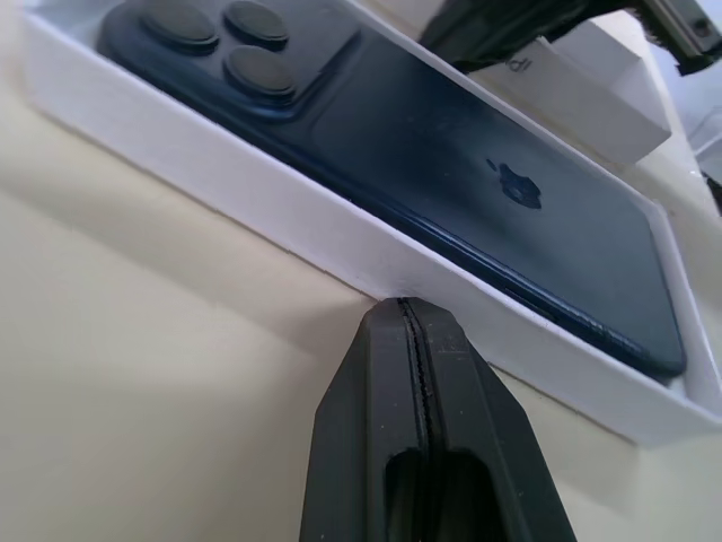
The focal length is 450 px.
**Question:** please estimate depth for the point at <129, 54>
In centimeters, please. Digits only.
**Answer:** 8.5

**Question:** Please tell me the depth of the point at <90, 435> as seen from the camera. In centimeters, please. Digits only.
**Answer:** 7.2

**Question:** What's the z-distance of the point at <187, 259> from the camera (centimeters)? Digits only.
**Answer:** 9.1

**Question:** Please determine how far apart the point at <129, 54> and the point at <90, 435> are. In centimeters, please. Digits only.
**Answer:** 7.1

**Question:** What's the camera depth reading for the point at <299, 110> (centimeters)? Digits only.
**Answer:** 9.5

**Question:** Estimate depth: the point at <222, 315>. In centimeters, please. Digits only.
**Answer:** 9.0

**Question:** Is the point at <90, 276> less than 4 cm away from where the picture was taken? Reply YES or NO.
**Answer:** NO

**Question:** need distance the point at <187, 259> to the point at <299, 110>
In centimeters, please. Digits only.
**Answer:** 3.9

